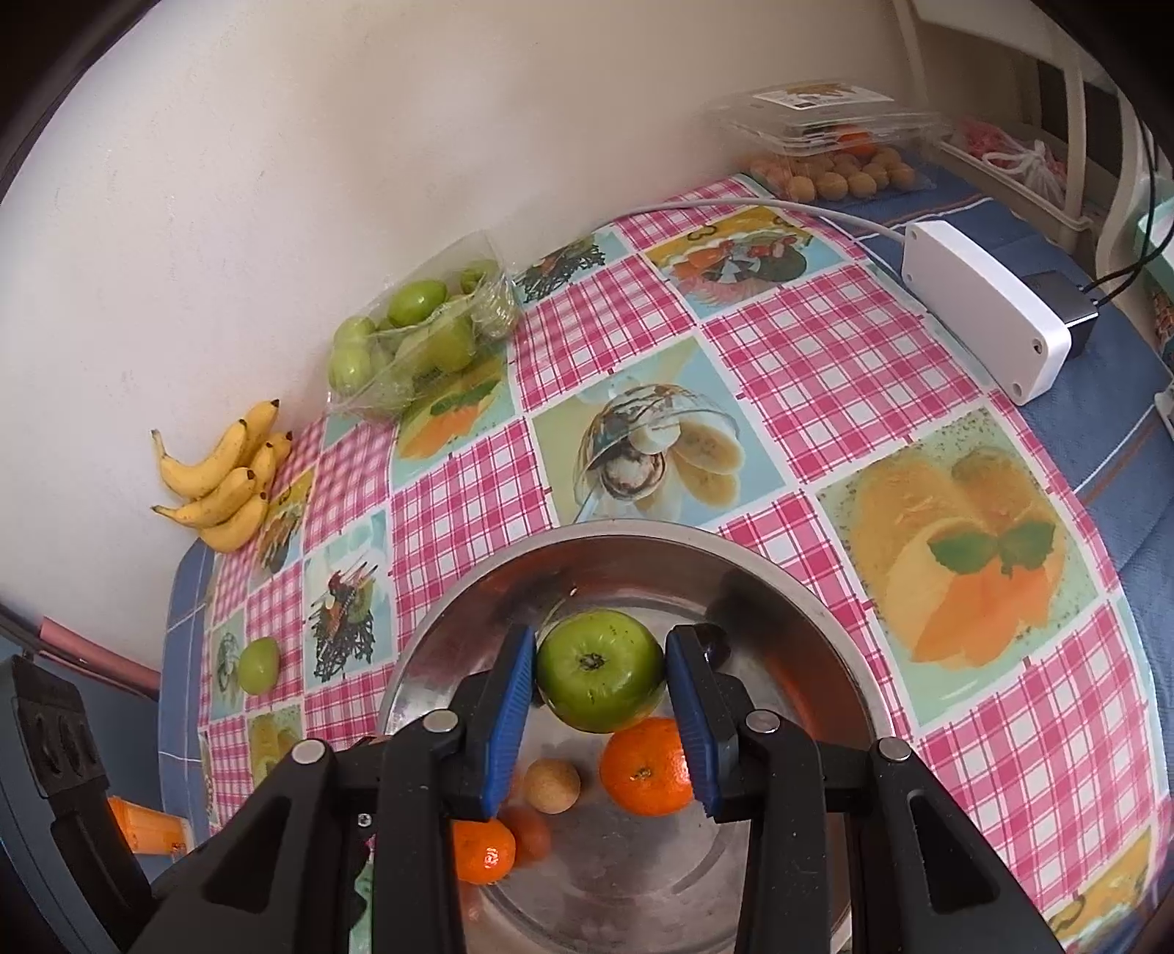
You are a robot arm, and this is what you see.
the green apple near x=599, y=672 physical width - 3.3cm
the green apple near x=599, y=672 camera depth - 10.4cm
